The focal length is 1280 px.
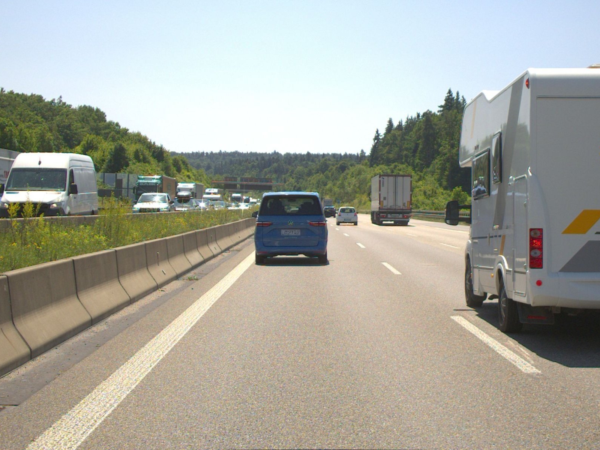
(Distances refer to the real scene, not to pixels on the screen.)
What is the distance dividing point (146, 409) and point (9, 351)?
274cm

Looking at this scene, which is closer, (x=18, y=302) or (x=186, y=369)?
(x=186, y=369)

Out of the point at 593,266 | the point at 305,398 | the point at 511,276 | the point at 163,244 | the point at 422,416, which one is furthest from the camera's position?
the point at 163,244

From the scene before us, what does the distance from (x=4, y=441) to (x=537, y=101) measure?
7.55 meters

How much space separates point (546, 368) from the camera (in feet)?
38.7

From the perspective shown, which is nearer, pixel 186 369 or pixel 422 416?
pixel 422 416

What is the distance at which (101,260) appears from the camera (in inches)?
684

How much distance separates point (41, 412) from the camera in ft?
30.3

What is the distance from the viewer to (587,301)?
39.0 ft

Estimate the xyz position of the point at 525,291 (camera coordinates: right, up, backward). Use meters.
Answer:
(2.52, -0.74, -14.38)

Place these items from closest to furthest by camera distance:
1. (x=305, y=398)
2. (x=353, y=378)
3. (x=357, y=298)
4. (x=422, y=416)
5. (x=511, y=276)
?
(x=422, y=416) → (x=305, y=398) → (x=353, y=378) → (x=511, y=276) → (x=357, y=298)

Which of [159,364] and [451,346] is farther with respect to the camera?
[451,346]

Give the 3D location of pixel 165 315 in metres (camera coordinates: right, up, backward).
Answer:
(-1.81, -1.21, -17.24)

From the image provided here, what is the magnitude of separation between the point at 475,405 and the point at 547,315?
3.45 m

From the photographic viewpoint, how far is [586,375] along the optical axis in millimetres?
11386

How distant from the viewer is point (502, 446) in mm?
8031

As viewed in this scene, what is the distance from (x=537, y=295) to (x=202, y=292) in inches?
354

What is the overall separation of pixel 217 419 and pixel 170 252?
52.2ft

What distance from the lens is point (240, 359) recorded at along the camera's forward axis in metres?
12.5

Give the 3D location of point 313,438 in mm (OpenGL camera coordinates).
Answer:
(84, -1357, -8217)

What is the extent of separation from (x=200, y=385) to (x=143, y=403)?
1.06 m

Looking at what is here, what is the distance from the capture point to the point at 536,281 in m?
13.6

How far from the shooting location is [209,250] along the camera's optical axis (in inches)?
1307
